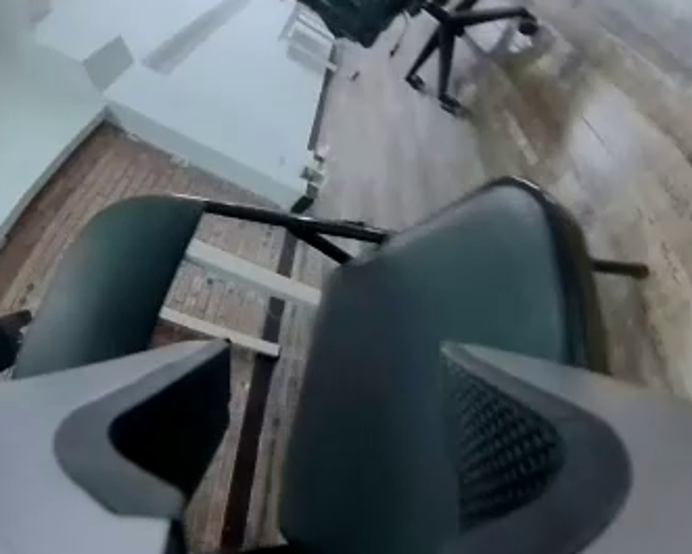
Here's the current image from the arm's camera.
The picture puts the point at (429,149) at a depth of 109.0 cm.
The range from the camera to the point at (130,93) is 145.1 cm.
The 3D distance between the point at (130,93) and the point at (429,149) comes to 178.7 cm.
